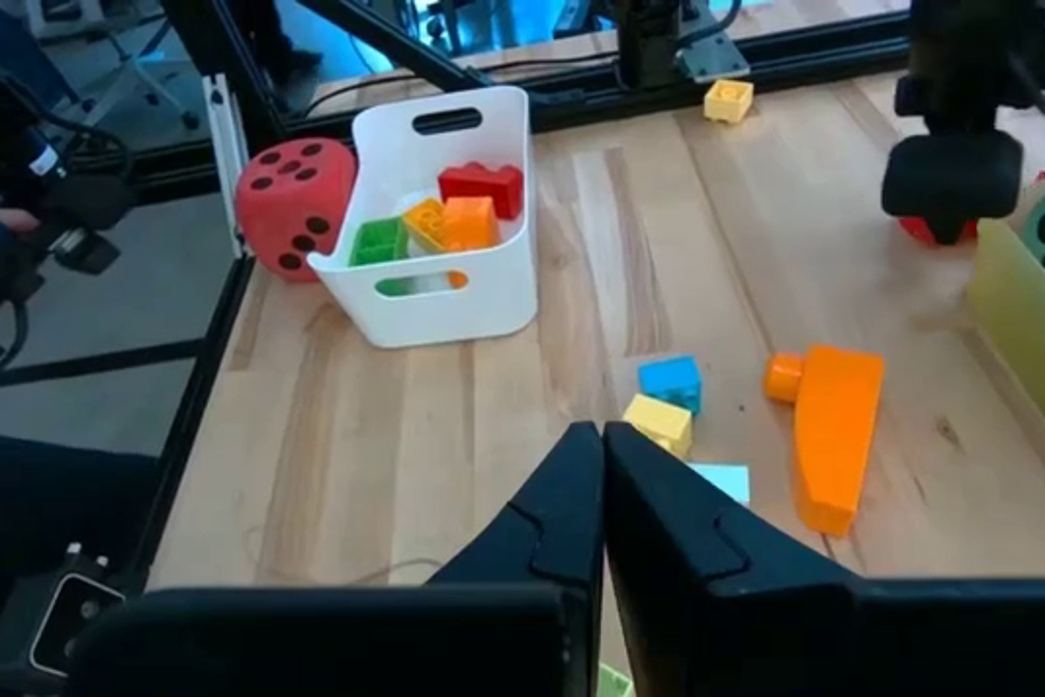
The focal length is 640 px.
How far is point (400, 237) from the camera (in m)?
0.448
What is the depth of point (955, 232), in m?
0.401
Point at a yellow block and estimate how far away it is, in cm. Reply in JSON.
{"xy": [730, 96], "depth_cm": 54.1}
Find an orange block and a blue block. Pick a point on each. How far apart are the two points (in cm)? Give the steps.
Orange block: pixel (830, 382), depth: about 33.1 cm
Blue block: pixel (668, 378), depth: about 34.9 cm
Difference in the image plane: about 8.2 cm
Depth difference = 34.9 - 33.1 = 1.8 cm
Straight-line distance = sqrt(difference in the image plane^2 + depth difference^2) = sqrt(8.2^2 + 1.8^2) = 8.4 cm
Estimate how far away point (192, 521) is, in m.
0.370
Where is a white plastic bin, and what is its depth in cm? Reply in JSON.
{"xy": [443, 314], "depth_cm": 41.1}
